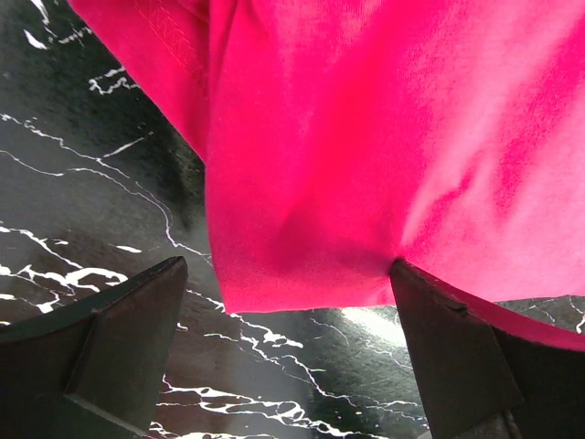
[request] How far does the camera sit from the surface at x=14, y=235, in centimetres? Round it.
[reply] 15 centimetres
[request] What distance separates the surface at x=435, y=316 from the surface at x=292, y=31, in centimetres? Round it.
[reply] 9 centimetres
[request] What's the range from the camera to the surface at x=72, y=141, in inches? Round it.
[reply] 5 inches
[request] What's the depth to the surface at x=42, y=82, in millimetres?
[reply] 120 millimetres
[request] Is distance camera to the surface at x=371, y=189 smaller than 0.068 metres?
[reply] No
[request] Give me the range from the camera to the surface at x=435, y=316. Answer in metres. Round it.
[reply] 0.11 metres
